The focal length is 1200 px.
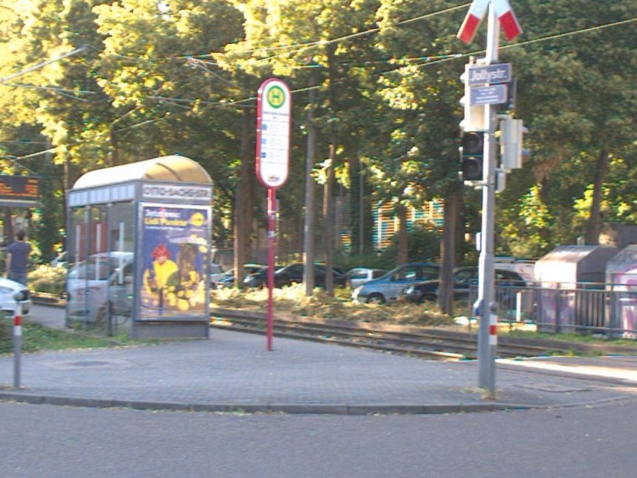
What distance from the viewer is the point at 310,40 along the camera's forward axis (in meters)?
28.6

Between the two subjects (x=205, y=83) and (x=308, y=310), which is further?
(x=205, y=83)

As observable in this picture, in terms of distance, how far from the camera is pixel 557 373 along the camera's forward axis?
16074mm

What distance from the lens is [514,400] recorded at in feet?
41.9

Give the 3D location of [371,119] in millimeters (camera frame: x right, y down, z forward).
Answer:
(1489, -3183, 33587)

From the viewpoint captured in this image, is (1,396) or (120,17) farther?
(120,17)

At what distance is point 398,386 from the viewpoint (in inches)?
544

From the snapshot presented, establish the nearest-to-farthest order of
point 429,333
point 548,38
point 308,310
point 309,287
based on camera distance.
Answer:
point 429,333 → point 548,38 → point 308,310 → point 309,287

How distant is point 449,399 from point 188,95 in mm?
25583

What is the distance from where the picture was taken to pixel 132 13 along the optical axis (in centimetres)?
4357

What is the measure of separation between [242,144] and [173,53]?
475cm

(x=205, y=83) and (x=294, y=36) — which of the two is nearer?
(x=294, y=36)

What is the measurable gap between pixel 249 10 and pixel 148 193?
1258cm

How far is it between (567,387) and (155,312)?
26.4ft

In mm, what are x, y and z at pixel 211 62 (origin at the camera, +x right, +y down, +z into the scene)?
(-3089, -4868, 34725)

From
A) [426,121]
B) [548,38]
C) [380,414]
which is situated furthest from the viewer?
[426,121]

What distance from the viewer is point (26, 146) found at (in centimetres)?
6118

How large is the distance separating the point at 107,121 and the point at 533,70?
84.9ft

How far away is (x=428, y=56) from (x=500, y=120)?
8.23 feet

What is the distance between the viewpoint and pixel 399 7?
2674 cm

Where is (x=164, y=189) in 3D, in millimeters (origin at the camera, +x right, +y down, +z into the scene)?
(-2588, -792, 20046)

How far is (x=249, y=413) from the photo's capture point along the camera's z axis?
37.7ft

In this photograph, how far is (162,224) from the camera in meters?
20.0
